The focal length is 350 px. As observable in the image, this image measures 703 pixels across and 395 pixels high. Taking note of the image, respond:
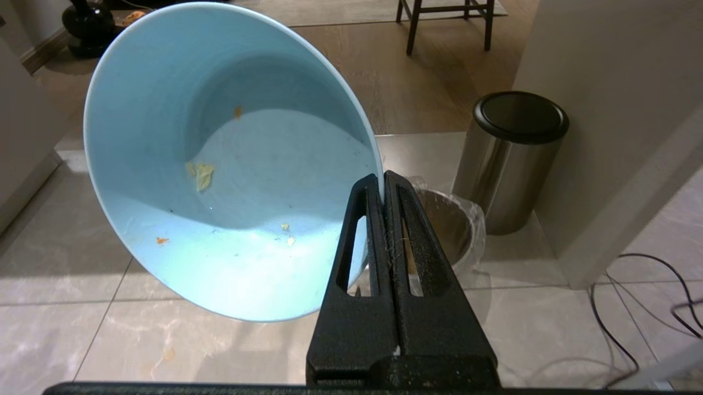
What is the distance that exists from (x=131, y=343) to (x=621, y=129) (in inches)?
43.56

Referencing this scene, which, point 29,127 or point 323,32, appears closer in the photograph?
point 29,127

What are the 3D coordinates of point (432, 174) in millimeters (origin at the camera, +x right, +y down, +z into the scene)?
(248, -74, 1133)

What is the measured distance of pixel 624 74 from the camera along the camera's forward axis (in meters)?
0.645

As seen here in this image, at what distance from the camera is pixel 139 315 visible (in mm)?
834

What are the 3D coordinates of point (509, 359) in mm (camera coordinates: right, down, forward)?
(324, 339, 737)

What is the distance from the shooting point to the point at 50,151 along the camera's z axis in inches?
43.91

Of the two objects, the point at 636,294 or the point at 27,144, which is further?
the point at 27,144

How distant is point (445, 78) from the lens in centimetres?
158.7

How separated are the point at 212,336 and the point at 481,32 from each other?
1.957 meters

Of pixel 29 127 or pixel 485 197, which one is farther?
pixel 29 127

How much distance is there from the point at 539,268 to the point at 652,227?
0.356m

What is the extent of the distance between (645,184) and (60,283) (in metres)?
1.317

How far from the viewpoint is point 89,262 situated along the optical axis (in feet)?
3.085

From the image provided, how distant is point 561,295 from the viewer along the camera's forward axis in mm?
828

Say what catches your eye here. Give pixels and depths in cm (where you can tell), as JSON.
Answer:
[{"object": "dish", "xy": [230, 165]}, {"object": "trash bin", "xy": [450, 225], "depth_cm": 64.0}]

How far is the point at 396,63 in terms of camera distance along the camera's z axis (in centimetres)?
170.6

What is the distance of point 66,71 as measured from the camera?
1753mm
